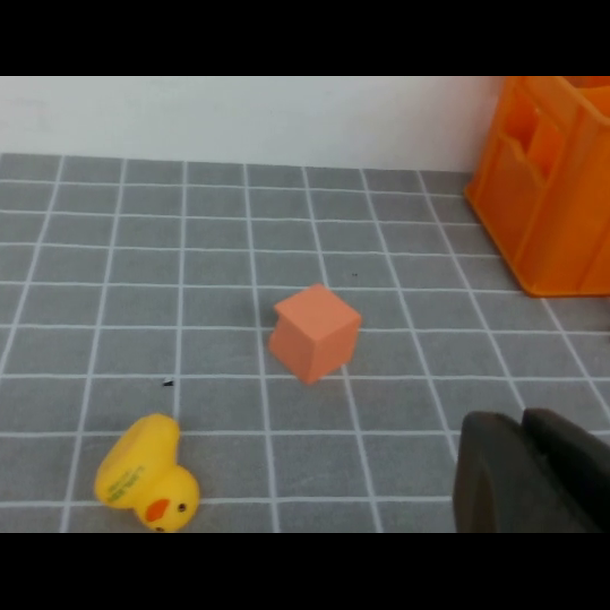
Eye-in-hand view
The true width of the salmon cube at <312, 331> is 5.6 cm.
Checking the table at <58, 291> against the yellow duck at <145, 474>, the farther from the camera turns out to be the table.
